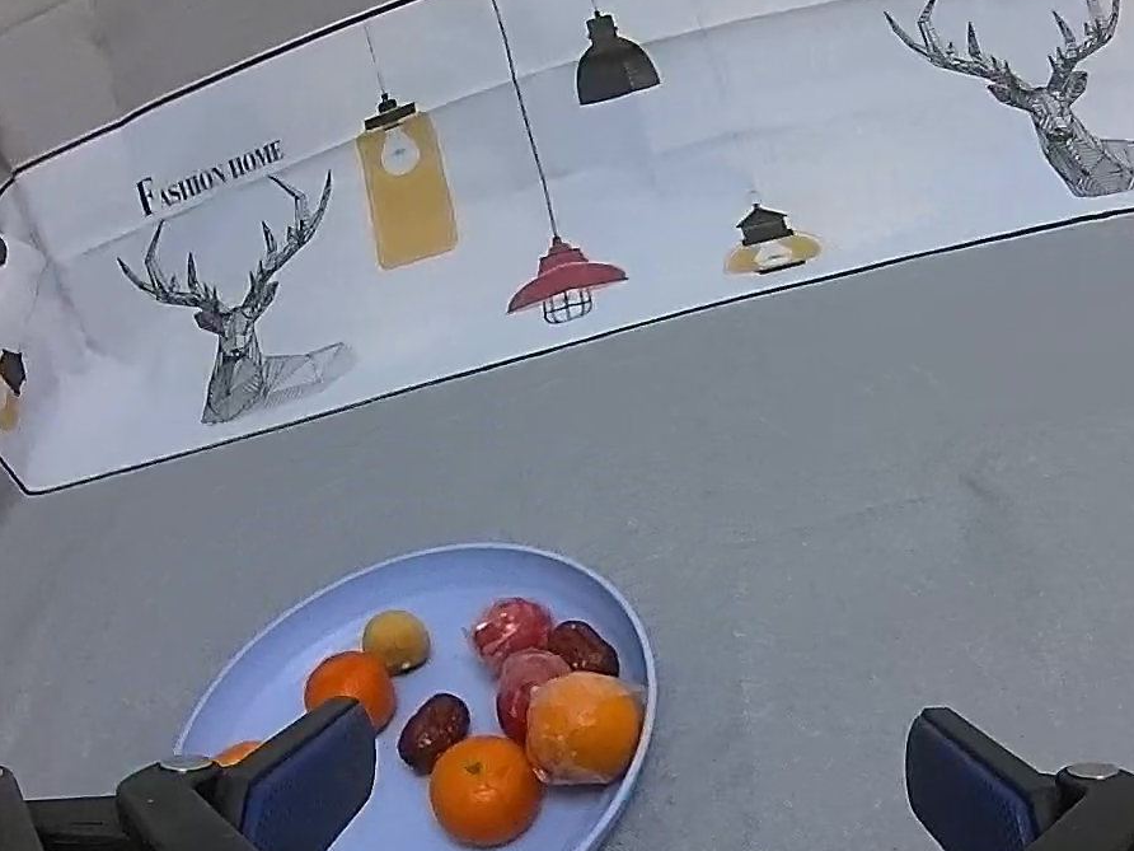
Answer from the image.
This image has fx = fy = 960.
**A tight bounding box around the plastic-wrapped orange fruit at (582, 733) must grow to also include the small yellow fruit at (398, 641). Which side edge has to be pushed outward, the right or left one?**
left

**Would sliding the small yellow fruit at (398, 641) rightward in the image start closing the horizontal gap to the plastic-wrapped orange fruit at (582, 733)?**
yes

